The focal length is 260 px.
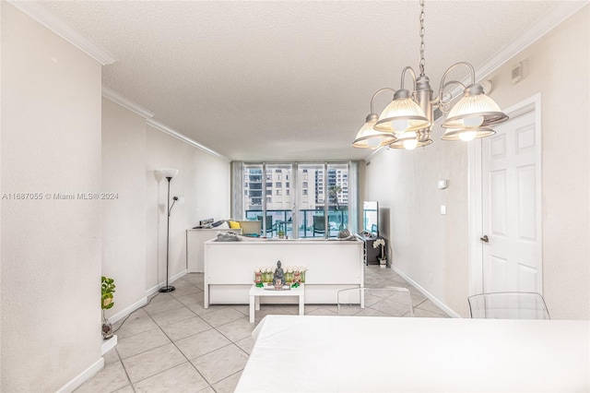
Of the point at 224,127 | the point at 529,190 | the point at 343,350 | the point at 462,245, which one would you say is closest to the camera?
the point at 343,350

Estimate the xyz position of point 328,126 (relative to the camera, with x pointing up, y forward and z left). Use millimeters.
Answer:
(1122, 4230, -542)

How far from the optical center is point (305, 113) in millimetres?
3566

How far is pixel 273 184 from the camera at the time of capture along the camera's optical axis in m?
8.02

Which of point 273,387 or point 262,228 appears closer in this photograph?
point 273,387

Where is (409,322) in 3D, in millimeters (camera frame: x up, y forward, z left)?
(-617, 1287, -563)

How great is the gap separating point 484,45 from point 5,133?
3.25 meters

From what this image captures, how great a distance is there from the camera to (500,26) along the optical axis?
1.80m

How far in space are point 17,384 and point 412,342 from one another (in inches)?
86.9

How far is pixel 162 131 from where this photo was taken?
167 inches

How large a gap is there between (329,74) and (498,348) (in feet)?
7.55

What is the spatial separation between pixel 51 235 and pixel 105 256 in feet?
4.04

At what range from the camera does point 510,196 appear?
2238 millimetres

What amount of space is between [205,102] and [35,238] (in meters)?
2.15

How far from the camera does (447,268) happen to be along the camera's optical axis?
303cm

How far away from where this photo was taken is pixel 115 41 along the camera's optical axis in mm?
1965

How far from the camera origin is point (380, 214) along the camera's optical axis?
6.00 meters

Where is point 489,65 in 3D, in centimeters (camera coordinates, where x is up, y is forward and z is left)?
(113, 227, -169)

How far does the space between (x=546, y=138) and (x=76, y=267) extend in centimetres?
341

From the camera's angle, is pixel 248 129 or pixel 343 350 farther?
pixel 248 129

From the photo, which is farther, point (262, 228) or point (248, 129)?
point (262, 228)

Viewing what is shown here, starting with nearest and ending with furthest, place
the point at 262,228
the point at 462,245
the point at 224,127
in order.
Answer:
the point at 462,245 → the point at 224,127 → the point at 262,228

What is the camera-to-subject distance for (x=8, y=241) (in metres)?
1.50
